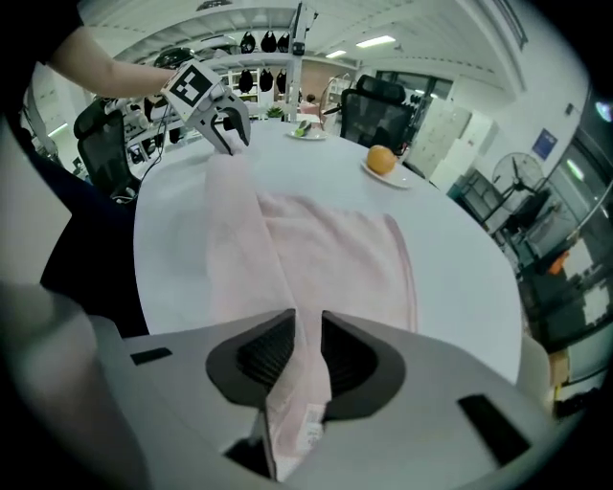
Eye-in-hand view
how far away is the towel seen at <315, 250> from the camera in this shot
Estimated at 18 centimetres.
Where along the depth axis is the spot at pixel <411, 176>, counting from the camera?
It's 37 centimetres away.
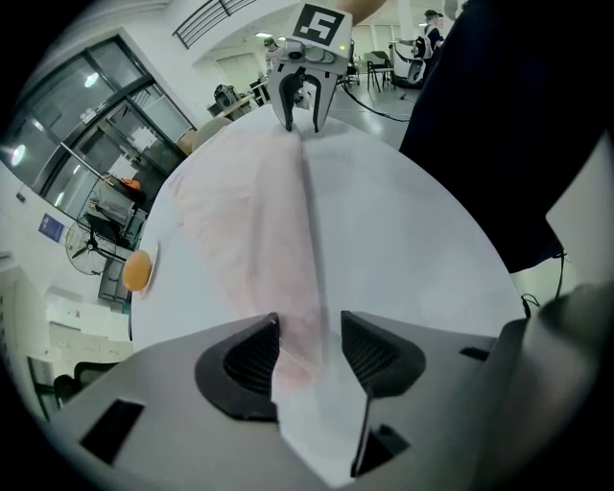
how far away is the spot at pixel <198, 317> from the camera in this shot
Estimated at 15 centimetres.
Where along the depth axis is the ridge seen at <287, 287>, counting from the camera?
It's 13 centimetres away.
